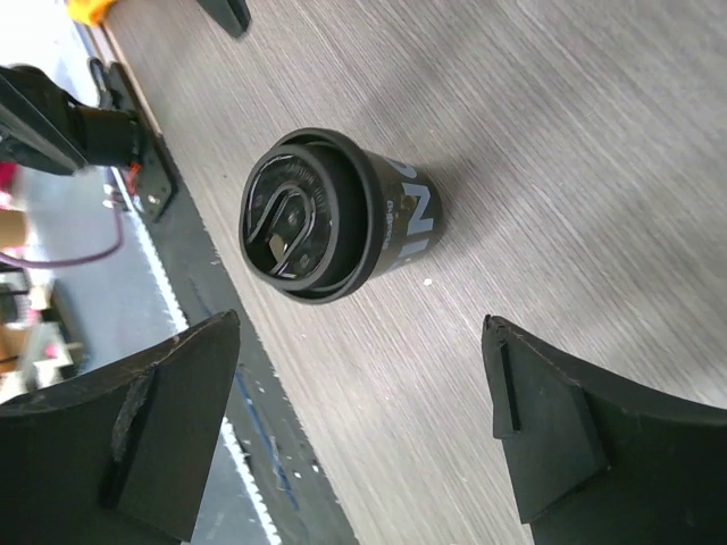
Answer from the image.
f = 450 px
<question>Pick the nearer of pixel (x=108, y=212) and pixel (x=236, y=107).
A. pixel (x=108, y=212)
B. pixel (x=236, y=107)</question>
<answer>B.</answer>
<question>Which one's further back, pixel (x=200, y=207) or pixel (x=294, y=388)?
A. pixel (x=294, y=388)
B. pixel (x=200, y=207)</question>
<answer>B.</answer>
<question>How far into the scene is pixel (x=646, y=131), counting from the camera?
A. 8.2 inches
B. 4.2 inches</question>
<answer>A.</answer>
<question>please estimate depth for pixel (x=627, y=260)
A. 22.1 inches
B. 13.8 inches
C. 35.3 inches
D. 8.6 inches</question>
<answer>D.</answer>
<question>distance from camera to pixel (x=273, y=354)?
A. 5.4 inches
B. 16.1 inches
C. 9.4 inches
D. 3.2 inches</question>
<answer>B.</answer>
